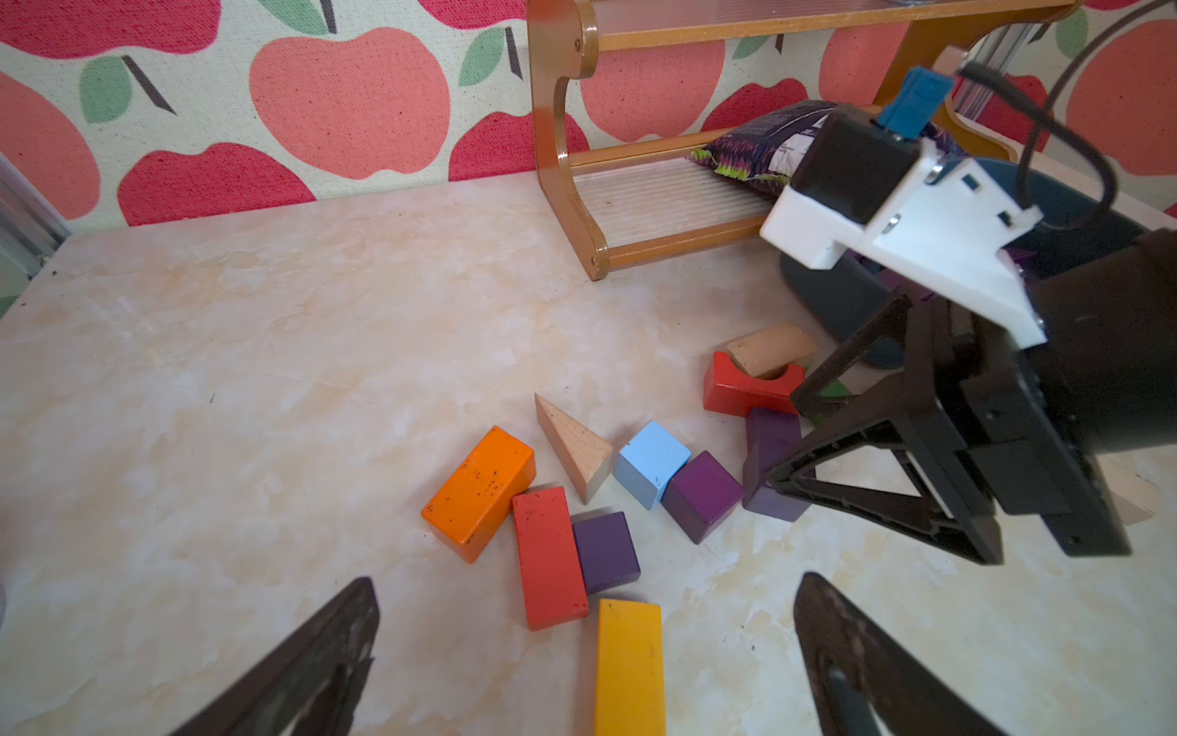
For the purple cube, the width is 3 cm.
The camera is separated from the red bar by 21 cm.
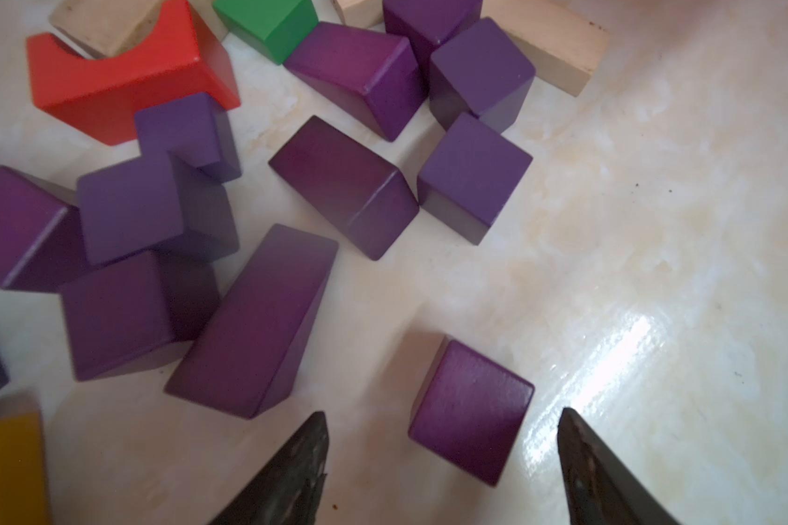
For the lone brick, the width is 3 cm.
The camera is separated from the lone brick by 9 cm.
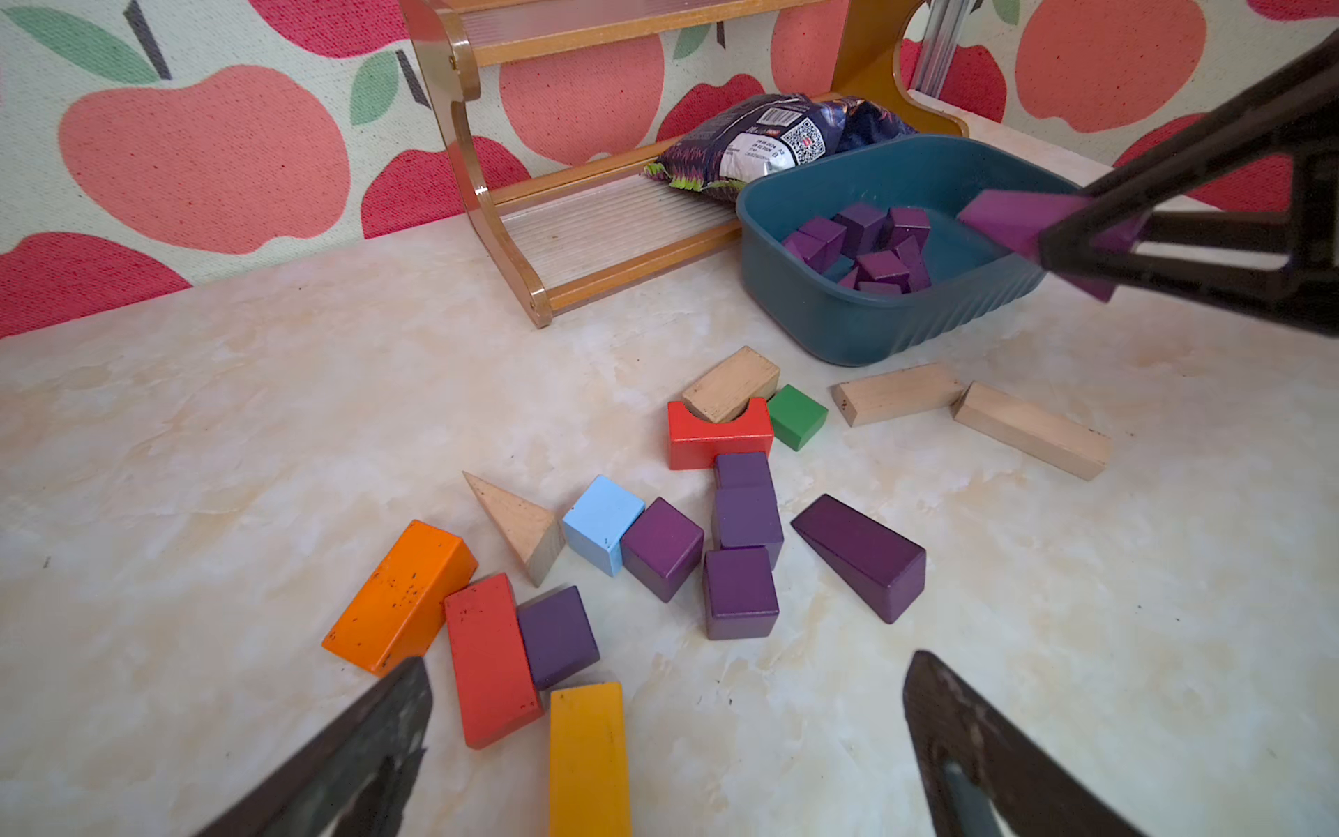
For the tapered long brick, the width is 3 cm.
The camera is separated from the snack bag by 39 cm.
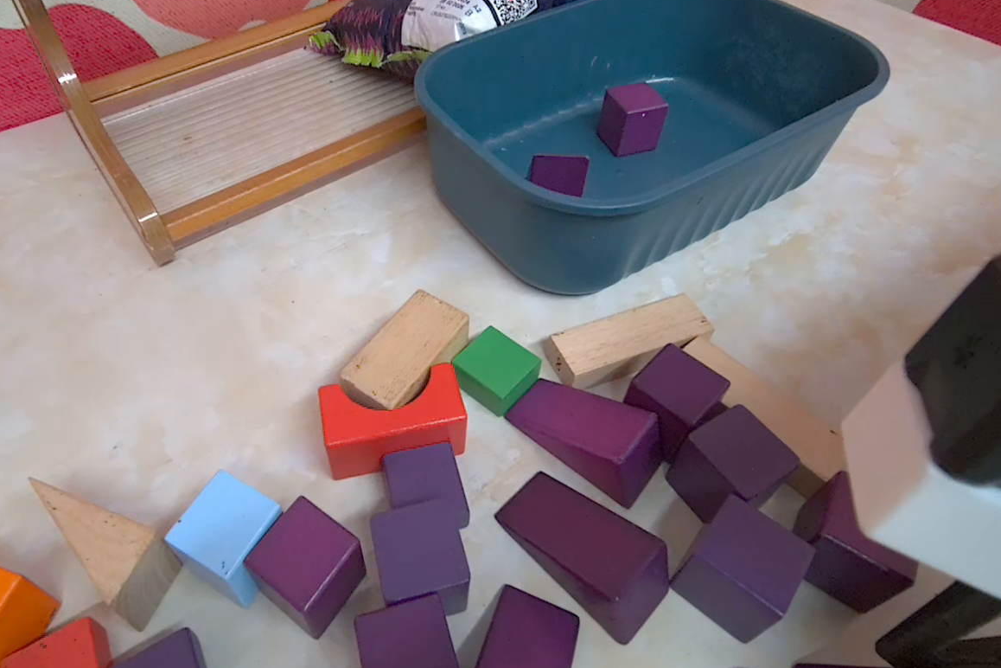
The camera is separated from the green cube by 26 cm.
